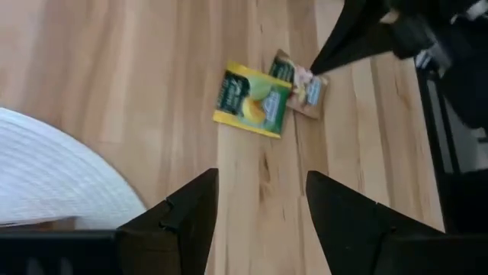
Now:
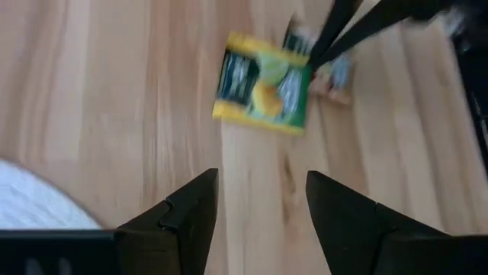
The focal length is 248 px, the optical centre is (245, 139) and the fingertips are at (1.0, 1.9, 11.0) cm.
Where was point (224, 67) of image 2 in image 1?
[223, 85]
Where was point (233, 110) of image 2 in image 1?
[228, 117]
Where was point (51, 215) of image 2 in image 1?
[103, 177]
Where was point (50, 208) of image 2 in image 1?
[103, 173]
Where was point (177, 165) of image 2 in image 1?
[185, 154]
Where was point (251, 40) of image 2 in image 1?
[244, 66]
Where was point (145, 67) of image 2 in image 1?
[168, 83]
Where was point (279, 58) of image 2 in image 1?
[265, 81]
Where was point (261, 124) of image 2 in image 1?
[248, 129]
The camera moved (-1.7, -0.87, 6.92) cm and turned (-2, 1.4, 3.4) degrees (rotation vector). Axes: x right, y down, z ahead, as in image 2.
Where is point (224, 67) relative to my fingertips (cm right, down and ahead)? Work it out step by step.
Match in image 1: (223, 85)
Lens distortion: small
With the camera's turn undone = (223, 85) rotated by (2, -1.4, -3.4) degrees = (213, 77)
Shift in x = 213 - 224 = -11 px
Pixels from centre = 213 - 245 = -32 px
Depth = (focal length * move right - pixels from centre * move ahead) / shift = (248 * (-1.7) - (-32) * 6.92) / (-11) = (-421.6 - (-221.44)) / (-11) = -200.16 / (-11) = 18.2 cm
Right of the camera = (x - centre x) * depth / focal length = (224 - 245) * 18.2 / 248 = -1.5 cm
Down from the camera = (y - centre y) * depth / focal length = (67 - 139) * 18.2 / 248 = -5.3 cm
Offset = (right, down, depth) - fingertips = (-1.5, -5.3, 18.2) - (1.0, 1.9, 11.0) = (-2.5, -7.2, 7.2) cm
Would closing now pinch that exact spot? no
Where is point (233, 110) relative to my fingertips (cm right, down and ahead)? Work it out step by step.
Match in image 1: (228, 117)
Lens distortion: small
With the camera's turn undone = (228, 117) rotated by (2, -1.4, -3.4) degrees = (220, 109)
Shift in x = 220 - 233 = -13 px
Pixels from centre = 220 - 245 = -25 px
Depth = (focal length * move right - pixels from centre * move ahead) / shift = (248 * (-1.7) - (-25) * 6.92) / (-13) = (-421.6 - (-173)) / (-13) = -248.6 / (-13) = 19.1 cm
Right of the camera = (x - centre x) * depth / focal length = (233 - 245) * 19.1 / 248 = -0.9 cm
Down from the camera = (y - centre y) * depth / focal length = (110 - 139) * 19.1 / 248 = -2.2 cm
Offset = (right, down, depth) - fingertips = (-0.9, -2.2, 19.1) - (1.0, 1.9, 11.0) = (-1.9, -4.1, 8.1) cm
Would closing now pinch that exact spot? no
